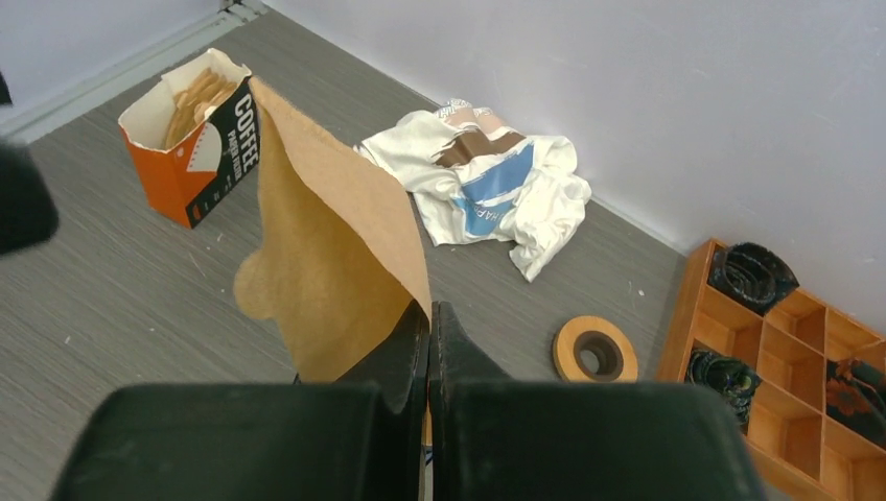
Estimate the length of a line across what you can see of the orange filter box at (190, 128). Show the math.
True size ≈ 13.2 cm
Endpoints: (152, 88), (240, 179)
Size in the image = √((240 - 152)² + (179 - 88)²) = 127 px
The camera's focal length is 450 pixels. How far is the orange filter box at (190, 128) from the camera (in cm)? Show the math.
Distance = focal length × true size / size in the image = 450 × 13.2 / 127 = 46.8 cm
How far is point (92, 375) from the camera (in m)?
0.409
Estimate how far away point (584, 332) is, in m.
0.523
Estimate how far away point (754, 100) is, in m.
0.500
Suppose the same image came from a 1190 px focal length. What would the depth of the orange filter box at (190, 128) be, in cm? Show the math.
Distance = focal length × true size / size in the image = 1190 × 13.2 / 127 = 123.7 cm
